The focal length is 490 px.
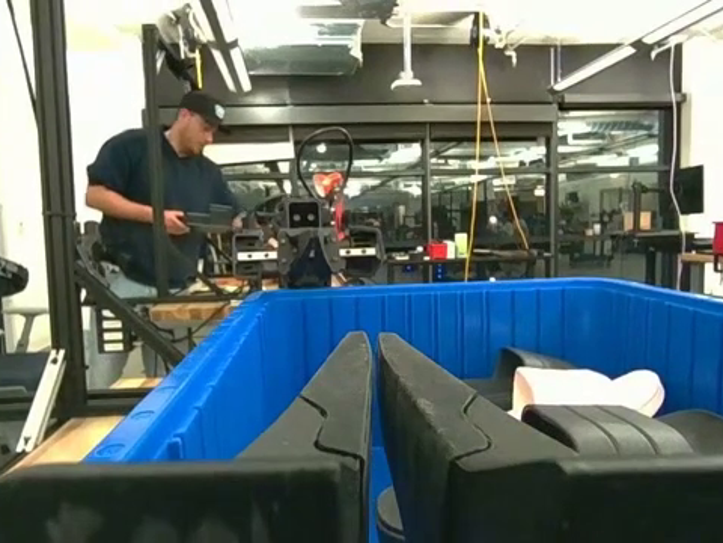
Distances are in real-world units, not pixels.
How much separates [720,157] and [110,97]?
598.1 cm

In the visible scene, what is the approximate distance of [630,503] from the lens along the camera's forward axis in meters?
0.037

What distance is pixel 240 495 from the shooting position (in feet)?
0.114

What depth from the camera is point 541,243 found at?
233.65 inches

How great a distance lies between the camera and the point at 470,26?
573.2 centimetres

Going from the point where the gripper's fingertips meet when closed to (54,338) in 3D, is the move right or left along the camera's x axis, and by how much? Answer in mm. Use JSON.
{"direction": "left", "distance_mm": 479}

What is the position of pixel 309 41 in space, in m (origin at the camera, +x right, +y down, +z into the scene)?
(-0.581, -2.551, 5.409)

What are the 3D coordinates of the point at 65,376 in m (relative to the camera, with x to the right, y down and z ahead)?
(-0.463, 0.164, 0.742)

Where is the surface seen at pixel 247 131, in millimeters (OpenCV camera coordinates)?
(-1404, -1714, 5977)

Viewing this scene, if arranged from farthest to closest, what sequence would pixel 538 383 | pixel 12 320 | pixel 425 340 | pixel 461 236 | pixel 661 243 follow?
pixel 461 236 → pixel 661 243 → pixel 12 320 → pixel 425 340 → pixel 538 383

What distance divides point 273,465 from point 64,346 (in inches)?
33.18

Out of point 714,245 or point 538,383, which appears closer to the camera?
point 538,383

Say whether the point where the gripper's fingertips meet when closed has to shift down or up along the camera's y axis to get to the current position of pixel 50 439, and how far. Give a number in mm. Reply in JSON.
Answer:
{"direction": "down", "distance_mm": 217}

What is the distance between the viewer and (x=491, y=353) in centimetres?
60.2

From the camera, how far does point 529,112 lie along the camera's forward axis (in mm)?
5869

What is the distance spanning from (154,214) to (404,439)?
2.213 metres

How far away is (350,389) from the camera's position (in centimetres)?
7.7

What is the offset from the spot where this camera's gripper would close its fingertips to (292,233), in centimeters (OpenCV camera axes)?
(-8.5, -6.3, 46.1)

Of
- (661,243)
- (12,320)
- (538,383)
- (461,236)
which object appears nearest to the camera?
(538,383)

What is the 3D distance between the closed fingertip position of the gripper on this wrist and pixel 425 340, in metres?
0.496

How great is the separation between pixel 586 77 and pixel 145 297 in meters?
5.636

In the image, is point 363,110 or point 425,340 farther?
point 363,110

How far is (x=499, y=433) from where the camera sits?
0.212ft

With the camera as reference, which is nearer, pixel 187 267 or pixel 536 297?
pixel 536 297

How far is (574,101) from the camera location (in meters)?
5.833

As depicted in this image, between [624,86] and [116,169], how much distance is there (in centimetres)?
577.9

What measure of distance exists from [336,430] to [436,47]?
21.220 ft
